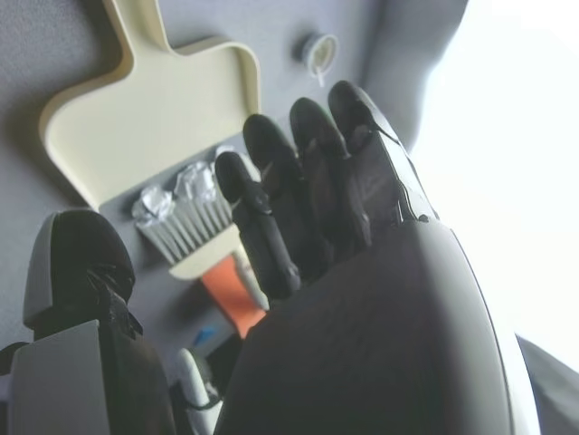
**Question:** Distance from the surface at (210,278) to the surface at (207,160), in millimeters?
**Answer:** 195 millimeters

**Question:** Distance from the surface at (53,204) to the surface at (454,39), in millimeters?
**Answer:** 409 millimeters

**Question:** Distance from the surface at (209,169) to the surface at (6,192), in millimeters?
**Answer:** 158 millimeters

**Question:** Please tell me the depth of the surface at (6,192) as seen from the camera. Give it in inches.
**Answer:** 7.9 inches

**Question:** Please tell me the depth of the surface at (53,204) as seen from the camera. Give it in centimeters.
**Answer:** 23.2 centimeters

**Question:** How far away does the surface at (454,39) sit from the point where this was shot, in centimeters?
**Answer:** 31.4 centimeters

